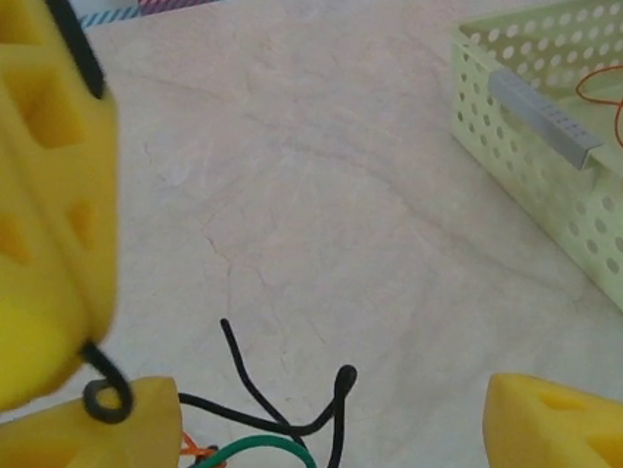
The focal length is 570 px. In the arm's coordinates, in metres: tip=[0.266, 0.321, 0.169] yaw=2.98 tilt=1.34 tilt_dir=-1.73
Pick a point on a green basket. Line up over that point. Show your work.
Green basket: pixel (602, 206)
Where the gripper would land: below the picture
Offset right in the picture ≈ 0.135 m
Offset up in the picture ≈ 0.160 m
Picture right, in the arm's axes = (cos(yaw), sin(yaw)) = (cos(2.98), sin(2.98)) = (-0.987, 0.161)
Picture up, in the arm's axes = (-sin(yaw), cos(yaw)) = (-0.161, -0.987)
Move = offset right · picture right + offset up · picture up = 0.135 · (-0.987, 0.161) + 0.160 · (-0.161, -0.987) = (-0.159, -0.136) m
Target = tip + move = (0.266, 0.321) + (-0.159, -0.136) = (0.107, 0.185) m
Length of the move = √((-0.159)² + (-0.136)²) = 0.209 m
Lined up before moving (within 0.02 m)? 0.209 ≥ 0.02, so no
